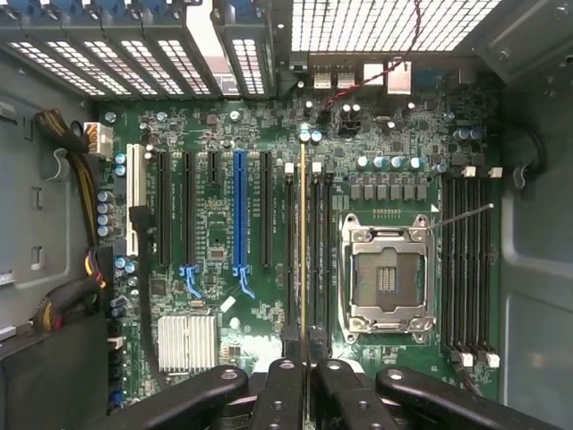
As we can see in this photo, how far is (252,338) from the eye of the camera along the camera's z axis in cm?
28.2

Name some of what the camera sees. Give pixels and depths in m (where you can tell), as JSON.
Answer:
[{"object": "empty silver CPU socket", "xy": [387, 278], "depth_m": 0.278}, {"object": "ram", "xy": [303, 241]}, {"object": "green motherboard", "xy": [215, 268], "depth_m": 0.283}]

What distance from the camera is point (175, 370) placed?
0.276 m

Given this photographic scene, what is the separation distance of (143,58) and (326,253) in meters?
0.184

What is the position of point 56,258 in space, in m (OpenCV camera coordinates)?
(-0.160, 0.027, 0.245)

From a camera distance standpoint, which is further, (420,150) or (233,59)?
(420,150)

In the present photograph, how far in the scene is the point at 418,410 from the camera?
0.095m

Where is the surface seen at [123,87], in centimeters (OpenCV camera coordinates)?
(-11.8, -9.6, 25.4)

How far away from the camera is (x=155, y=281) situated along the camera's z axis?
0.283m

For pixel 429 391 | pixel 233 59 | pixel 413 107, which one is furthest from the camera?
pixel 413 107

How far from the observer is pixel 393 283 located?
27.8 centimetres

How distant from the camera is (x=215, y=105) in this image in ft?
0.926

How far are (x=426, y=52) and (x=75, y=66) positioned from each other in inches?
9.16

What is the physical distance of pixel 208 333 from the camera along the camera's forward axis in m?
0.274

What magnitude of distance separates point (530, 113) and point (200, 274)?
0.272 metres

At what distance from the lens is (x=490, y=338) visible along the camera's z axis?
28.1 cm

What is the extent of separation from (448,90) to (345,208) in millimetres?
124

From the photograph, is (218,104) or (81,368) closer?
(81,368)
